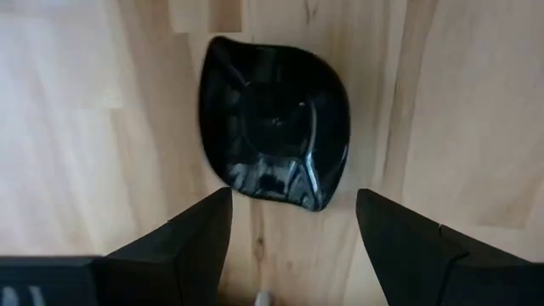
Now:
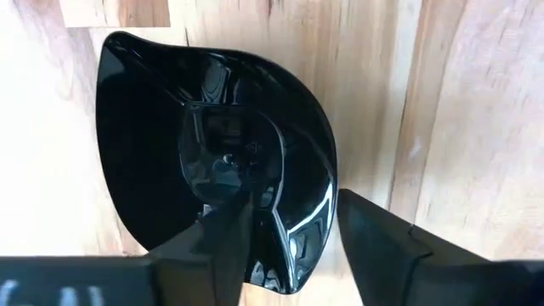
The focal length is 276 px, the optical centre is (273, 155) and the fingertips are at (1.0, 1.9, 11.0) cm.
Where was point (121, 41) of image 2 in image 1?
[216, 41]
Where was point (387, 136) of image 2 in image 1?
[385, 100]
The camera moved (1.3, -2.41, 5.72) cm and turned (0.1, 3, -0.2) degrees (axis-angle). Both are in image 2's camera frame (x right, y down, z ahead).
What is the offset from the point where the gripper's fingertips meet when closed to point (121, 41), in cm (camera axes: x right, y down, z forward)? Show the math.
Match in image 1: (216, 41)
Lens distortion: small
Without the rotation = (216, 41) rotated by (-0.1, -3, 0.2) degrees = (201, 40)
Shift in x = 201 - 121 = 80 px
Pixels from centre = 201 - 273 = -72 px
Depth = (focal length × move right - pixels from centre × move ahead) / shift = (276 × 1.3 - (-72) × 5.72) / 80 = (358.8 - (-411.84)) / 80 = 770.64 / 80 = 9.6 cm
Right of the camera = (x - centre x) × depth / focal length = (121 - 273) × 9.6 / 276 = -5.3 cm
Down from the camera = (y - centre y) × depth / focal length = (41 - 155) × 9.6 / 276 = -4.0 cm
From the fingertips = (right, down, depth) - fingertips = (-5.3, -4.0, 9.6) - (1.0, 1.9, 11.0) = (-6.3, -5.9, -1.4) cm
Would the fingertips close on that exact spot? no
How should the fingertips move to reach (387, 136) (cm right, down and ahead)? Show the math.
Match in image 1: (385, 100)
Lens distortion: small
Without the rotation = (385, 100) rotated by (-0.1, -3, 0.2) degrees = (369, 102)
Shift in y = 102 - 136 = -34 px
Pixels from centre = 102 - 155 = -53 px
Depth = (focal length × move down - pixels from centre × move ahead) / shift = (276 × (-2.41) - (-53) × 5.72) / (-34) = (-665.16 - (-303.16)) / (-34) = -362 / (-34) = 10.6 cm
Right of the camera = (x - centre x) × depth / focal length = (387 - 273) × 10.6 / 276 = 4.4 cm
Down from the camera = (y - centre y) × depth / focal length = (136 - 155) × 10.6 / 276 = -0.7 cm
From the fingertips = (right, down, depth) - fingertips = (4.4, -0.7, 10.6) - (1.0, 1.9, 11.0) = (3.4, -2.6, -0.4) cm
Would the fingertips close on that exact spot? no
